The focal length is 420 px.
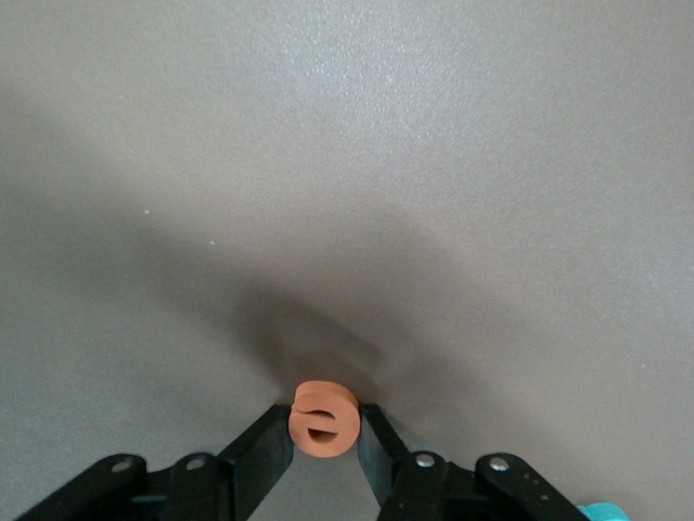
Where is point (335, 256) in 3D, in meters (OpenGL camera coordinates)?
(-0.005, 0.003, -0.139)

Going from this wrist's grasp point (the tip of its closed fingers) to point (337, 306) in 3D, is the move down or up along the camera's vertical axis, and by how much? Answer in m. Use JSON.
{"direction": "up", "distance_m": 0.048}

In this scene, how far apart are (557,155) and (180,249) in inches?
4.95

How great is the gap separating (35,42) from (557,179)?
0.165 metres

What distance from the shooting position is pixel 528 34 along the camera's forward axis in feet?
0.413

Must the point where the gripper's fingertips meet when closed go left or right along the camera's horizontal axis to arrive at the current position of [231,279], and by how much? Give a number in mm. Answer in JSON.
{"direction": "left", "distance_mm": 29}

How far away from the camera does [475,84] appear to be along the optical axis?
0.423 feet

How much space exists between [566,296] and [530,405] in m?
0.041

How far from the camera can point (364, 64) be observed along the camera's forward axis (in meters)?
0.127

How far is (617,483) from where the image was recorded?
15.7cm

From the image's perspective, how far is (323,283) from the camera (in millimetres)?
140

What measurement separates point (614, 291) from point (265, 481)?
5.08 inches

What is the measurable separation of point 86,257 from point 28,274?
20 mm

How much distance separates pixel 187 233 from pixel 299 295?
0.042m

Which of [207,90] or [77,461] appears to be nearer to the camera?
[207,90]

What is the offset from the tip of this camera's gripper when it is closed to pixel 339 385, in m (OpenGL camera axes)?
(0.007, 0.020, 0.017)

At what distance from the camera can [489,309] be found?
0.143 meters

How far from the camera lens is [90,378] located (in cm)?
14.6

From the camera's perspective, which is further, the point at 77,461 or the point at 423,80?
the point at 77,461

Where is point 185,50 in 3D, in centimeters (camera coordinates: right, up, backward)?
(-4.9, 6.5, -12.5)

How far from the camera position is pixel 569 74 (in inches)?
5.06

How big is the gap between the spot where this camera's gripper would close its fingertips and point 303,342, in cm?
4.2

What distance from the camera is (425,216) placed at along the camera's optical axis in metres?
0.137

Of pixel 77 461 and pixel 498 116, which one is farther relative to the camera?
pixel 77 461

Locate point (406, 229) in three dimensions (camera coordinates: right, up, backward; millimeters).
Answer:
(18, 12, -137)
